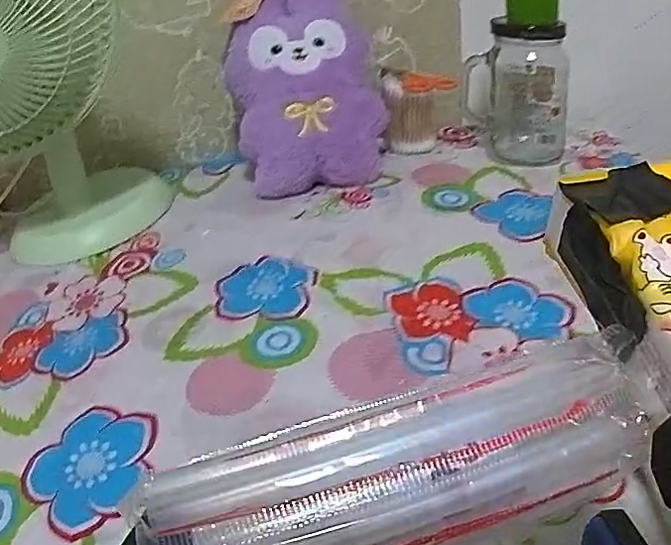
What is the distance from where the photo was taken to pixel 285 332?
386mm

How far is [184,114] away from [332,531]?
620 millimetres

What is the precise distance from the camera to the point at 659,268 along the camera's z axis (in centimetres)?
11.0

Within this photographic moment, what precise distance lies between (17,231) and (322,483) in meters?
0.55

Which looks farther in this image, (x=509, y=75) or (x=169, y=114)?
(x=169, y=114)

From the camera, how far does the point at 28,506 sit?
0.926 feet

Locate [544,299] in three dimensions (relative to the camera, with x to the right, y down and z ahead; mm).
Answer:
(136, 16, 383)

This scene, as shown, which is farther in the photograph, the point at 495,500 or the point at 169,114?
the point at 169,114

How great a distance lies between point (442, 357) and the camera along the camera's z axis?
1.136 feet

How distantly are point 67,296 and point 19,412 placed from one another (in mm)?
135

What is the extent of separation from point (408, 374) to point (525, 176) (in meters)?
0.29

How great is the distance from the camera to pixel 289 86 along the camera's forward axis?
1.749 ft

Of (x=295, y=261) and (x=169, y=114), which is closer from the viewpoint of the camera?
(x=295, y=261)

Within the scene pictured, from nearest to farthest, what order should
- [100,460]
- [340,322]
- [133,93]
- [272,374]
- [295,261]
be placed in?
[100,460] → [272,374] → [340,322] → [295,261] → [133,93]

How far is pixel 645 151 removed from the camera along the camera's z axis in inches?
28.41

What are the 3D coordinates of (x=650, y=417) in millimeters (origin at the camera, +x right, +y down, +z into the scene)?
(61, 27, 105)

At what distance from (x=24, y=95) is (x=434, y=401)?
0.42 metres

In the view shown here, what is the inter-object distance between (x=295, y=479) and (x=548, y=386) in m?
0.05

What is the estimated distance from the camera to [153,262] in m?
0.49

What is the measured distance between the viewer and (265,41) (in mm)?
546

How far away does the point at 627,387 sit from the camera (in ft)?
0.35

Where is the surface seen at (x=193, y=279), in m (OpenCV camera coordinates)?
(-0.108, 0.004, 0.456)

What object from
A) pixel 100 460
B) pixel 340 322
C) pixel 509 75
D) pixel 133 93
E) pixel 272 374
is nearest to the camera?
pixel 100 460
